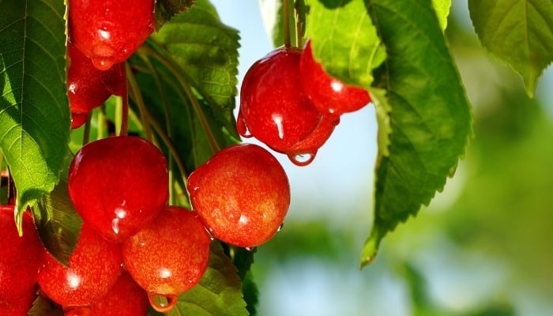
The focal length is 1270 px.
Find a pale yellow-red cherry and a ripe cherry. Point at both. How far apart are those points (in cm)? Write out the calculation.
Pale yellow-red cherry: at (241, 194), depth ≈ 28.3 cm
Ripe cherry: at (168, 255), depth ≈ 28.2 cm
Gap in the image plane ≈ 2.1 cm
Depth gap = 28.3 − 28.2 = 0.1 cm
Distance = √(gap in the image plane² + depth gap²) = √(2.1² + 0.1²) = 2.1 cm
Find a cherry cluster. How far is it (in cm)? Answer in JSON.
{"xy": [294, 103], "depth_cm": 26.9}
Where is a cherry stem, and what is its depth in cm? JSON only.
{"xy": [187, 91], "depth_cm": 33.0}
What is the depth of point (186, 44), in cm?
36.1
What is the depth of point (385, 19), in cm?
23.0
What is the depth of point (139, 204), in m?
0.273
